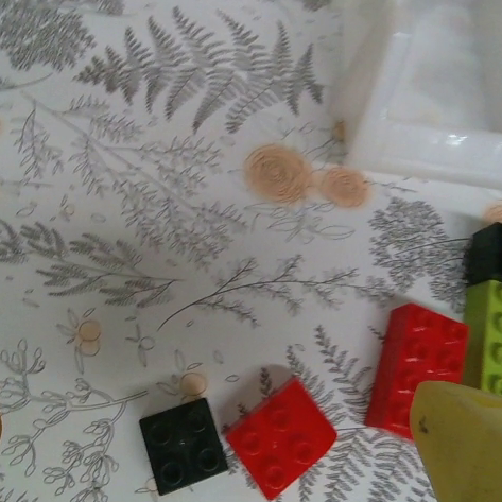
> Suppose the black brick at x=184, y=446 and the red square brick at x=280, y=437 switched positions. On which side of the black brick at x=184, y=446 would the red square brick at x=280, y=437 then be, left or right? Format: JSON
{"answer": "left"}
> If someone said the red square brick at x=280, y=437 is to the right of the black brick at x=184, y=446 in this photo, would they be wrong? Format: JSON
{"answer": "no"}
